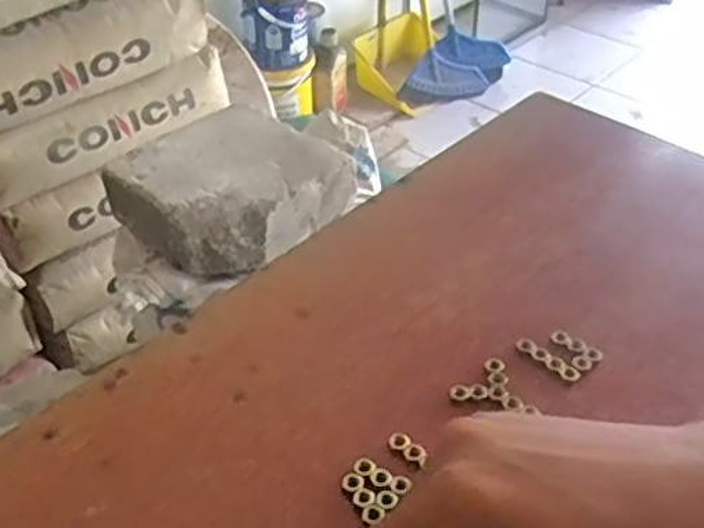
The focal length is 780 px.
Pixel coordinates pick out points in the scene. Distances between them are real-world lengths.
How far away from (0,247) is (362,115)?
1.151 metres

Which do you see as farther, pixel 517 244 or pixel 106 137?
pixel 106 137

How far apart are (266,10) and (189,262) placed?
1.117m

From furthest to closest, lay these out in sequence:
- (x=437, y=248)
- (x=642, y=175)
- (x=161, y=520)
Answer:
1. (x=642, y=175)
2. (x=437, y=248)
3. (x=161, y=520)

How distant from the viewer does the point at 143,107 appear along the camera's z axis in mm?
1079

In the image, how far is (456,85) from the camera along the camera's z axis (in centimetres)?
211.2

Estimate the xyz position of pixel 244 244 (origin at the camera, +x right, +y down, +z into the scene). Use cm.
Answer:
(-10.9, -2.0, 79.6)

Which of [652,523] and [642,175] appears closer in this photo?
[652,523]

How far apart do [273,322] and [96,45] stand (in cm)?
65.2

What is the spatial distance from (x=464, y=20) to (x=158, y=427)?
79.93 inches

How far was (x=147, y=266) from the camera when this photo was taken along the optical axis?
2.692 feet

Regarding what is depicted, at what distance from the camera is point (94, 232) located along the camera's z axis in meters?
1.104

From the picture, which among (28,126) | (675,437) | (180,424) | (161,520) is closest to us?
(675,437)

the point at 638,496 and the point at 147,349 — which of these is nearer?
the point at 638,496

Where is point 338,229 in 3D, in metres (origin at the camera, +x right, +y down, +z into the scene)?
(-0.009, -0.024, 0.543)

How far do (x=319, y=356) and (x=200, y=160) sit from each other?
1.513ft

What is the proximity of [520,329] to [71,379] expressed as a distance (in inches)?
23.25

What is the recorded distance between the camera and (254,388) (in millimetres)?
431

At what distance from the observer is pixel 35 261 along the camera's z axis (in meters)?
1.074

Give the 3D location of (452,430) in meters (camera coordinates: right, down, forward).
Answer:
(0.034, 0.056, 0.262)

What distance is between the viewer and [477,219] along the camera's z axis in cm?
55.2

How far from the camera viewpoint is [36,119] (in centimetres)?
97.3

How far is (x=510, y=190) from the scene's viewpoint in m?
0.578
